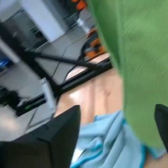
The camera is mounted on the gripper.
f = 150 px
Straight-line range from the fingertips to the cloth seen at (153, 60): 77 millimetres.
